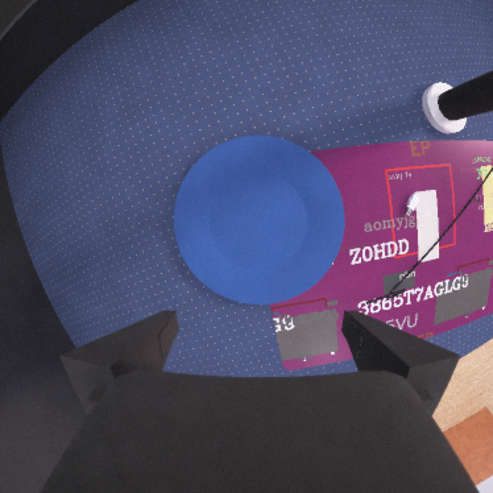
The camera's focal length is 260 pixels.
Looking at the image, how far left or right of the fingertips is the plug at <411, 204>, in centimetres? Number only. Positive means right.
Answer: 24
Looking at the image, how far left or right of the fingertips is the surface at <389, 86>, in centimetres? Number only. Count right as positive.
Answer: 21
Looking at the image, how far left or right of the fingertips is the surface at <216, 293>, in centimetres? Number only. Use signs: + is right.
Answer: -7
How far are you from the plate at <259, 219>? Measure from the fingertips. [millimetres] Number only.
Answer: 257
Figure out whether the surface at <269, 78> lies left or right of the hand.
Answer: right
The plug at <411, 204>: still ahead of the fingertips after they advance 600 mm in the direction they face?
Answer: No
